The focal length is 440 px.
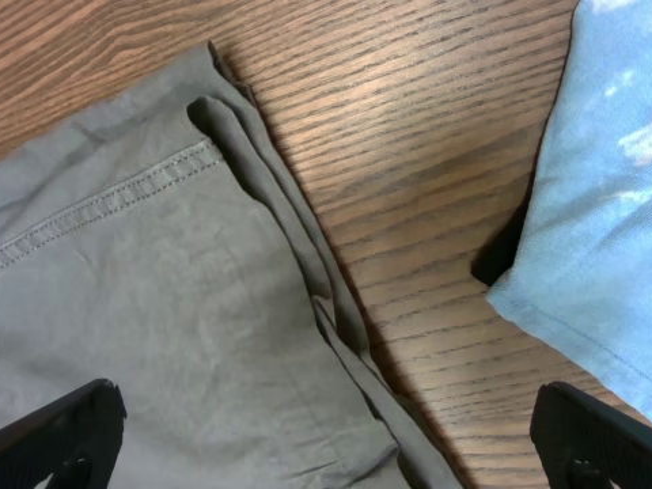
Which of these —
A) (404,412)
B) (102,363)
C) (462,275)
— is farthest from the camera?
(102,363)

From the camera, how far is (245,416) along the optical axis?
22.6cm

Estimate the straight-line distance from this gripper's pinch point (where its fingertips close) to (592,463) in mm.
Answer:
50

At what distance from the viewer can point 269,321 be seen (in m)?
0.208

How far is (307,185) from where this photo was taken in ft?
0.616

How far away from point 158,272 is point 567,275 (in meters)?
0.178

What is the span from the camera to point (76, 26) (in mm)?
192

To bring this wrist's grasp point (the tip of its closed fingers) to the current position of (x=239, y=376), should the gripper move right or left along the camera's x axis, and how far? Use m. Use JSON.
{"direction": "left", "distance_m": 0.043}

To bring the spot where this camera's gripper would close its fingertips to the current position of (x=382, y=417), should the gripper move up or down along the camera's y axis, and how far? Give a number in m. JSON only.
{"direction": "down", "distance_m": 0.048}

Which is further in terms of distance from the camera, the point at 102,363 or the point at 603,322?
the point at 102,363

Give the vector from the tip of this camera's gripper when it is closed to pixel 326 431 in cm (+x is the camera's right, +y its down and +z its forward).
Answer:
(0.0, 5.8, 12.2)

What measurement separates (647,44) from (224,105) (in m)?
0.155

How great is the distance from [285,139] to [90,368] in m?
0.168

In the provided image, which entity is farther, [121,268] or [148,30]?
[121,268]

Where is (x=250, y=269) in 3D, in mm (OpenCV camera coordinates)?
(-35, 12, 204)

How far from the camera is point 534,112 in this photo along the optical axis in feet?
0.531

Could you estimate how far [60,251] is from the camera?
22.5 centimetres

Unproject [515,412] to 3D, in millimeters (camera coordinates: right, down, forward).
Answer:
(84, 74, 194)

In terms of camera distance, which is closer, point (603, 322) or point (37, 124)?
point (603, 322)

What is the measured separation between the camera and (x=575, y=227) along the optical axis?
152 mm

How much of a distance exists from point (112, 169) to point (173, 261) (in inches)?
2.03

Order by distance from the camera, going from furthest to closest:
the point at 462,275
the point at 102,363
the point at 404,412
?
the point at 102,363 → the point at 404,412 → the point at 462,275

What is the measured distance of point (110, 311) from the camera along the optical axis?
227 millimetres

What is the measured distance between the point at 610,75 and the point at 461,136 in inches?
2.05

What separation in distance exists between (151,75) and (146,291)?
0.334 feet

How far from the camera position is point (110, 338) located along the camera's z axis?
0.761 ft

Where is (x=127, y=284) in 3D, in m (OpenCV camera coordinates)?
(-0.100, 0.020, 0.221)
